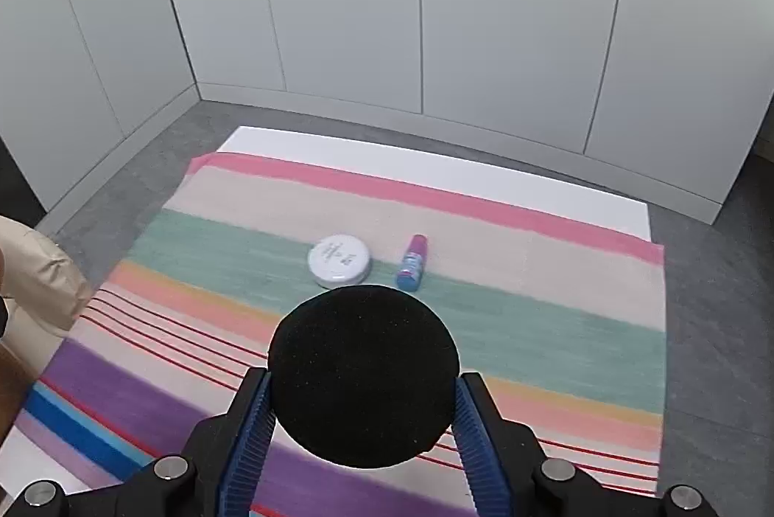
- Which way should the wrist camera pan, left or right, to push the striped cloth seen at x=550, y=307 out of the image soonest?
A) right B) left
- B
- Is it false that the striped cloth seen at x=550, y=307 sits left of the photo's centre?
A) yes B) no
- A
